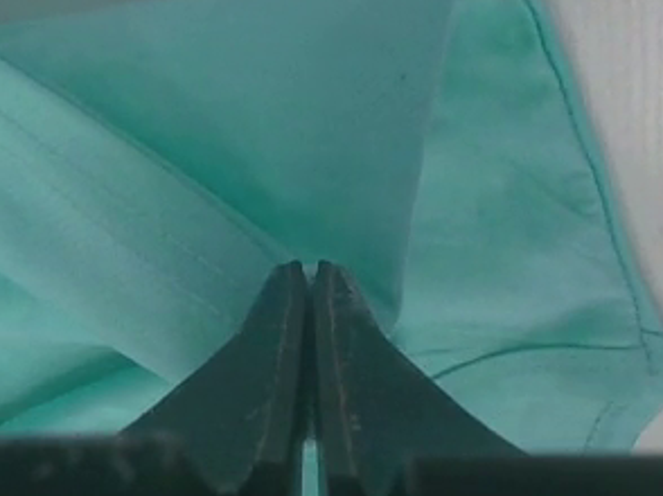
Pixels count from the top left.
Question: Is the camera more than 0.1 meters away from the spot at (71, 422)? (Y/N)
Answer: Y

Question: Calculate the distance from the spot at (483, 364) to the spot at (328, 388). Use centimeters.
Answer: 15.1 centimeters

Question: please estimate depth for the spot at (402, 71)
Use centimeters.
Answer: 19.2 centimeters

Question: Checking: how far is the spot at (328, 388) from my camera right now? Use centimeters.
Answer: 9.6 centimeters

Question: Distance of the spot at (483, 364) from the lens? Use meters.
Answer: 0.241 meters

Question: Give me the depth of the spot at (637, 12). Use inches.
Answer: 7.3 inches

